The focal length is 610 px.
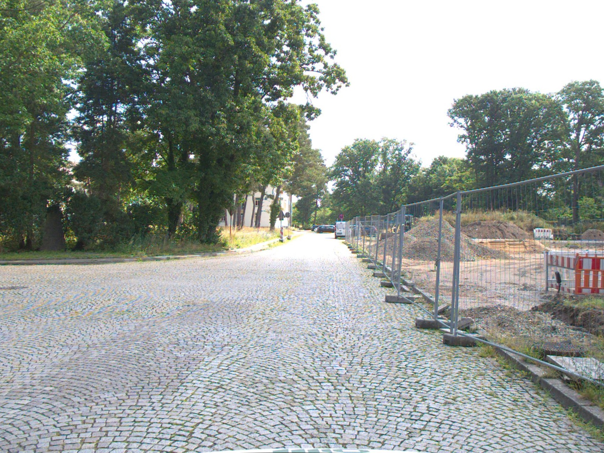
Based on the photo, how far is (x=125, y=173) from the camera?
106 feet

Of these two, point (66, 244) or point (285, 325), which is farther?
point (66, 244)

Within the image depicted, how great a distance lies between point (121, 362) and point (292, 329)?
3.08 metres

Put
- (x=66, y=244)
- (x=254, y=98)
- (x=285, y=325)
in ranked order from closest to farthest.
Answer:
(x=285, y=325)
(x=66, y=244)
(x=254, y=98)

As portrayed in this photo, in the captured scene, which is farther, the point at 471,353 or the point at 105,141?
the point at 105,141

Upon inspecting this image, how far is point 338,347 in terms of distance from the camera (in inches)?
300

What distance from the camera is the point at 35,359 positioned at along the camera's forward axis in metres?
6.83

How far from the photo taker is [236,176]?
34.3 m

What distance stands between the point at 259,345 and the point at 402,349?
1.78m

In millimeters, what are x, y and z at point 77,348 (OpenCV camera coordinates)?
(-2751, 1424, 7436)

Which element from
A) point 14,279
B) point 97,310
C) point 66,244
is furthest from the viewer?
point 66,244

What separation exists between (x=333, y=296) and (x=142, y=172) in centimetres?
2703

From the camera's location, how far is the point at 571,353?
670 cm

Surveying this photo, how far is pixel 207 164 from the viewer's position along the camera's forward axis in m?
35.9

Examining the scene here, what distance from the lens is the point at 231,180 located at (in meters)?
35.6

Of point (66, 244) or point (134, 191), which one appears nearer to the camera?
point (66, 244)

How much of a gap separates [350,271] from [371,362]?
1385cm

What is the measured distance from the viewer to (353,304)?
39.2ft

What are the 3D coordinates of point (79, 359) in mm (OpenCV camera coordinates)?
(-2492, 1422, 6765)

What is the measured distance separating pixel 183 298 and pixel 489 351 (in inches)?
271

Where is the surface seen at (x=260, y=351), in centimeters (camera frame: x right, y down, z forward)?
(-50, 144, 739)

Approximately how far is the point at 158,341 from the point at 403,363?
309 centimetres

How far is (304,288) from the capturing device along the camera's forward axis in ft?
48.4
